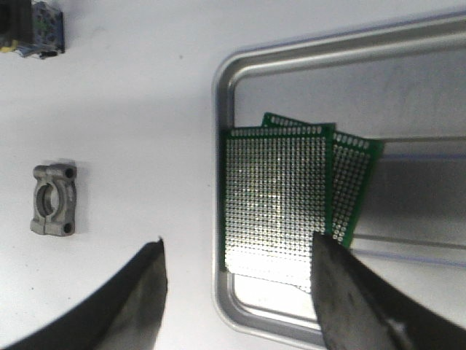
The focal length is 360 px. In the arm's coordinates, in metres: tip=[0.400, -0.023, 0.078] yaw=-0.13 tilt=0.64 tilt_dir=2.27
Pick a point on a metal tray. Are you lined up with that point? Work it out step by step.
Metal tray: pixel (389, 84)
Where the gripper would land if lowered straight down: (307, 237)
Offset right in the picture ≈ 0.040 m
Offset up in the picture ≈ 0.069 m
Picture right, in the arm's axes = (cos(yaw), sin(yaw)) = (cos(-0.13), sin(-0.13)) = (0.992, -0.130)
Picture up, in the arm's axes = (-sin(yaw), cos(yaw)) = (0.130, 0.992)
Move = offset right × picture right + offset up × picture up = 0.040 × (0.992, -0.130) + 0.069 × (0.130, 0.992) = (0.049, 0.063) m
Target = tip + move = (0.400, -0.023) + (0.049, 0.063) = (0.449, 0.040) m
Length of the move = √(0.049² + 0.063²) = 0.080 m
Lined up (within 0.02 m)? 0.080 ≥ 0.02, so no
